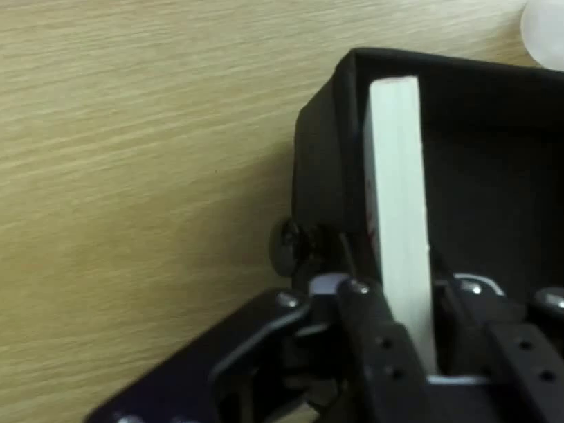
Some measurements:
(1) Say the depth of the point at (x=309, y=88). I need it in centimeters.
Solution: Roughly 25.7 cm from the viewpoint.
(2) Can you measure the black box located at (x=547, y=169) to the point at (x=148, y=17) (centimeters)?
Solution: About 21.8 cm apart.
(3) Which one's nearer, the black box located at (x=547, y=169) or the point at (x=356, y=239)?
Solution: Pretty sure it's the point at (x=356, y=239).
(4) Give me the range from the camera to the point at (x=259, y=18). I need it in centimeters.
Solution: Roughly 25.8 cm from the viewpoint.
